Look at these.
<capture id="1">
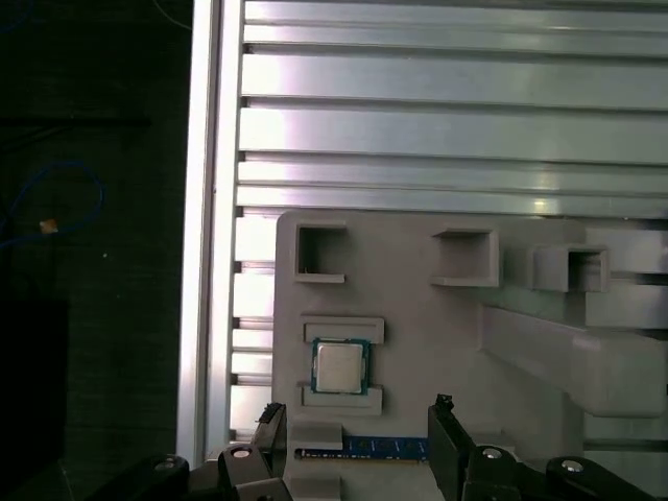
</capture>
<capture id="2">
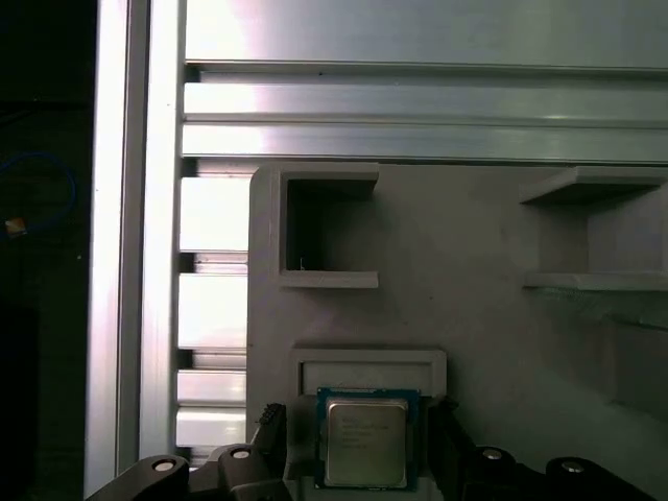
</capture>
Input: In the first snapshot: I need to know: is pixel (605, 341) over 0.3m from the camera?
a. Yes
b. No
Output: b
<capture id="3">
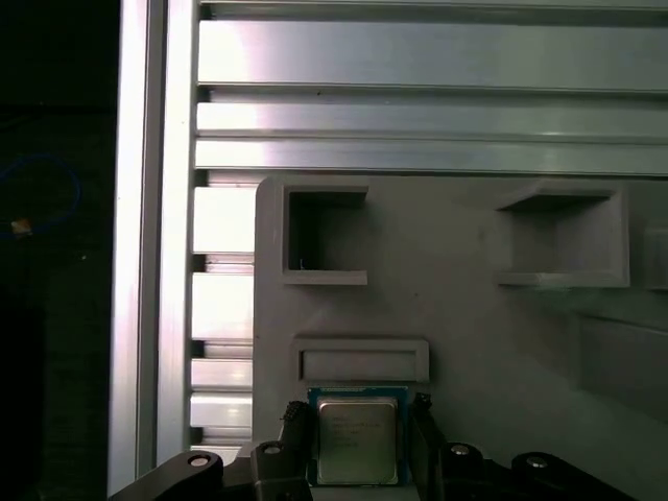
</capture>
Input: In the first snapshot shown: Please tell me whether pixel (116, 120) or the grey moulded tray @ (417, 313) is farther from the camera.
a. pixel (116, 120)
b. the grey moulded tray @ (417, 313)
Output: a
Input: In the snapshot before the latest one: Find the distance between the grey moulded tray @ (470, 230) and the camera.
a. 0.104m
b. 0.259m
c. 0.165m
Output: c
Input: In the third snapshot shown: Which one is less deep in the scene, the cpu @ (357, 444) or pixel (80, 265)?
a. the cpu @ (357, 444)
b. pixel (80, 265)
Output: a
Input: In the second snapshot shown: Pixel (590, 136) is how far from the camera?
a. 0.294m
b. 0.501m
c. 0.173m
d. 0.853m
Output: c
